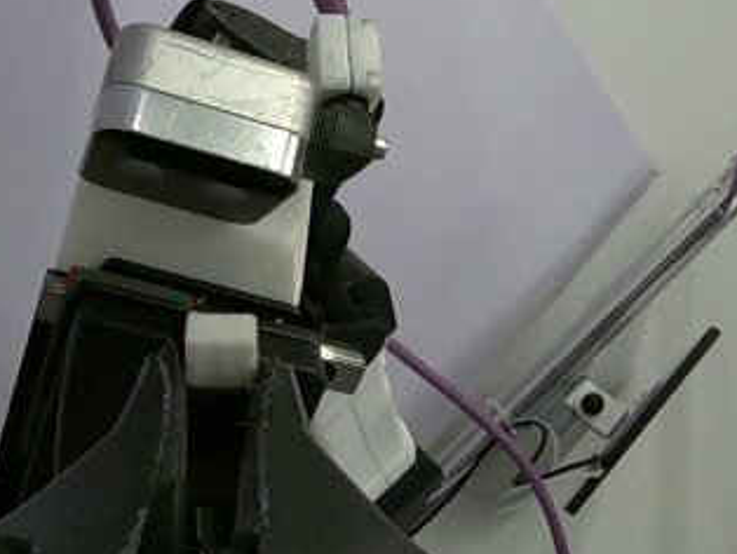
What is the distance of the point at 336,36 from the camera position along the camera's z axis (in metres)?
0.197

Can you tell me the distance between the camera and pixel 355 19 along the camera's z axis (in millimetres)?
201

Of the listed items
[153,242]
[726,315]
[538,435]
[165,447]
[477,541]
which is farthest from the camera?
[726,315]

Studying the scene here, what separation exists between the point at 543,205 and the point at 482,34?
0.639ft

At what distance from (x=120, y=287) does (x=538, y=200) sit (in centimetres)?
81.9

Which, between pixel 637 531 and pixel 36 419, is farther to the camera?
pixel 637 531

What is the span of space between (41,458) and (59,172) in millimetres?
611

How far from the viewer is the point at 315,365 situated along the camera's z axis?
211 millimetres

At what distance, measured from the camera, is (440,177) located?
3.049 ft

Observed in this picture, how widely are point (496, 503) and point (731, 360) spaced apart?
1.208ft

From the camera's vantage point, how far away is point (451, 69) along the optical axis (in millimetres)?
903

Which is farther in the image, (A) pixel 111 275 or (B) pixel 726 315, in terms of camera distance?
(B) pixel 726 315

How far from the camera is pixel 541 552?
3.886 ft

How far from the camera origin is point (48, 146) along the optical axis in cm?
76.5

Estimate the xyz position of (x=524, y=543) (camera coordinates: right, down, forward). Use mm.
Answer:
(191, 330, 1167)

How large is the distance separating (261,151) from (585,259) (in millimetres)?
893

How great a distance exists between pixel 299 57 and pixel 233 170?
0.332 feet

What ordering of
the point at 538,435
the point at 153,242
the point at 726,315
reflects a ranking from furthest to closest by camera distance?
the point at 726,315 → the point at 538,435 → the point at 153,242

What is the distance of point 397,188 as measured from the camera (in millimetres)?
914

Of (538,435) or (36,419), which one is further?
(538,435)

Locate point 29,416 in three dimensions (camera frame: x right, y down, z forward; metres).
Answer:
(-0.083, 0.034, 0.217)

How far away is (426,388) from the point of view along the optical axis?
3.230ft

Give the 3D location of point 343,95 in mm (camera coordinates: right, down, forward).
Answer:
(-6, -39, 197)
